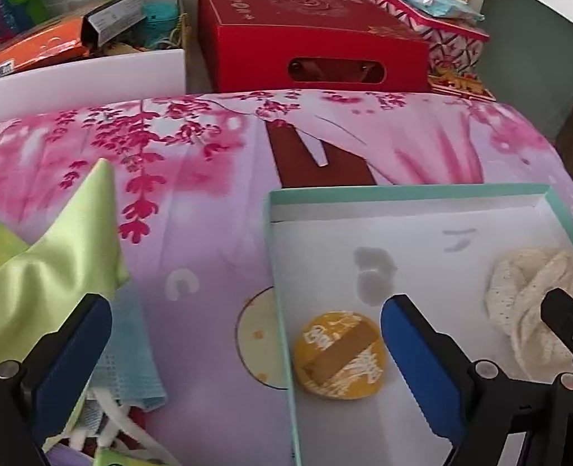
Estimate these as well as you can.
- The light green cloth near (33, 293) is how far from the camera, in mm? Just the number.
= 111
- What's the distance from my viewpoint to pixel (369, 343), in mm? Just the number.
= 178
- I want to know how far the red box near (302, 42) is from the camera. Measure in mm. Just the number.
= 394
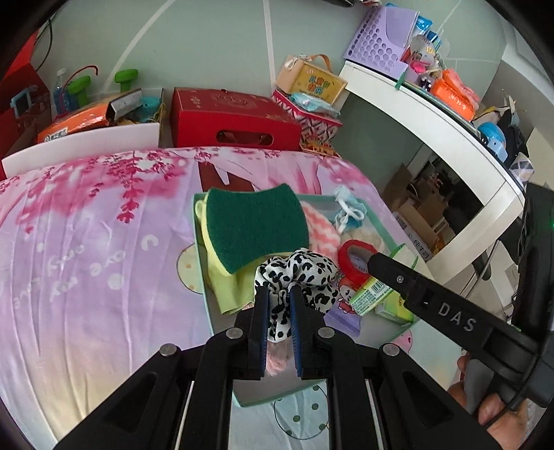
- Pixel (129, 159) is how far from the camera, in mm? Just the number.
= 278
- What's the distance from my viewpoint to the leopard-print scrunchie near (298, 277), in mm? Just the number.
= 127
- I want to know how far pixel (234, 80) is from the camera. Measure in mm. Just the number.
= 554
